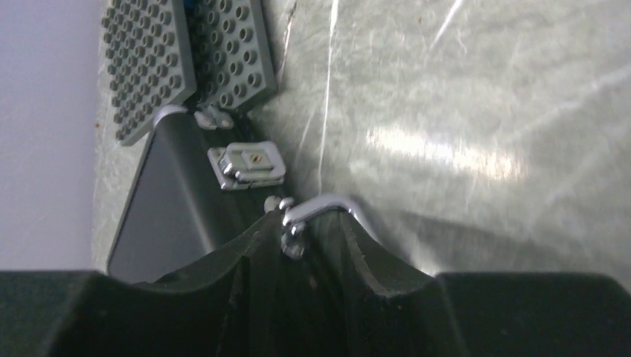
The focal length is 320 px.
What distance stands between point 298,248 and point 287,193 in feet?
0.163

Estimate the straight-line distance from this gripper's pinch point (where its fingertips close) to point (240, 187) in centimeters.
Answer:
4.5

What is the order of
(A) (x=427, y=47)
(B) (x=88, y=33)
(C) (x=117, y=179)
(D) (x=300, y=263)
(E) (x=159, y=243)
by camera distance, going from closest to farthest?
(A) (x=427, y=47) < (D) (x=300, y=263) < (E) (x=159, y=243) < (C) (x=117, y=179) < (B) (x=88, y=33)

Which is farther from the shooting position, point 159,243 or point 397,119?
point 159,243

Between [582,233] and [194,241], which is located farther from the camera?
[194,241]

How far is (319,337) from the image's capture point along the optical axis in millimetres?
144

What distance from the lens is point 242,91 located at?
210 mm

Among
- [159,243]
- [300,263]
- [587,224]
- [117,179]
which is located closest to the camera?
[587,224]

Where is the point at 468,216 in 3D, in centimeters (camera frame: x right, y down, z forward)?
(6.0, 1.6, 13.2)

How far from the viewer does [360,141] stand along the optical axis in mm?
169

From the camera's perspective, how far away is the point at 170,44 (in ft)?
0.727

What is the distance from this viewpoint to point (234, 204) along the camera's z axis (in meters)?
0.165

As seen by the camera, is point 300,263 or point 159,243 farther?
point 159,243

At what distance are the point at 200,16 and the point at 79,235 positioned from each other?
0.608 m

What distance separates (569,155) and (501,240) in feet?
0.125

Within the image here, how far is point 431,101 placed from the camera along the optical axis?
141 mm

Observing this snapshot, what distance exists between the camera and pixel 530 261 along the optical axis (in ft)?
0.384

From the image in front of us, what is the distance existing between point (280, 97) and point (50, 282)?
19.0 cm

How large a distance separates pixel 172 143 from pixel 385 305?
0.165 m

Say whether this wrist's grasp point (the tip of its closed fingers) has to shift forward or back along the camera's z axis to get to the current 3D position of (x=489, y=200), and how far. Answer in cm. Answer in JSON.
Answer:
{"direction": "back", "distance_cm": 2.3}

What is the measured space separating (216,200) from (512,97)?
0.138 meters

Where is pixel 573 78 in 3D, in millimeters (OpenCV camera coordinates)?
(84, -33, 106)

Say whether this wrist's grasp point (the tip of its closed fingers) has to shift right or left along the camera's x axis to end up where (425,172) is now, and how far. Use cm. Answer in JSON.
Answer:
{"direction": "right", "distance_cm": 5.2}

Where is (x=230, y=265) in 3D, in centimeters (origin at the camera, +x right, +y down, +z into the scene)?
(-2.3, 2.2, 8.2)

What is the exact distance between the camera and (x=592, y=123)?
0.339ft

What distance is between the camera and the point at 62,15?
530mm

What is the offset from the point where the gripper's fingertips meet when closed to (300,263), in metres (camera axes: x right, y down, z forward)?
(-0.005, 0.025, 0.013)
